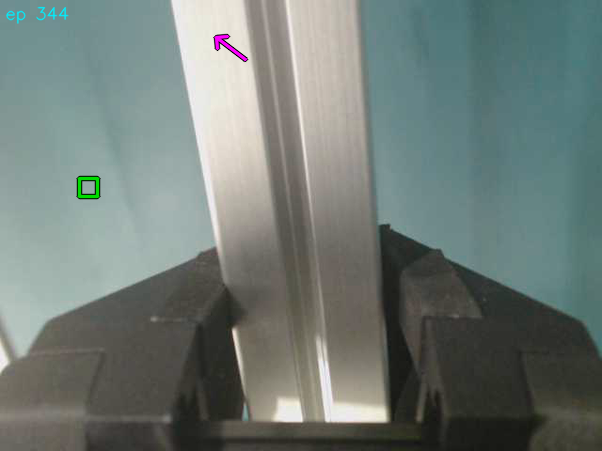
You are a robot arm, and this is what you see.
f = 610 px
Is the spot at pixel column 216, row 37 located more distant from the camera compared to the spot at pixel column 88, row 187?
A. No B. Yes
A

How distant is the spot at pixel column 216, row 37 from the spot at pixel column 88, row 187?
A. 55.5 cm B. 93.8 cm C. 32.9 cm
C

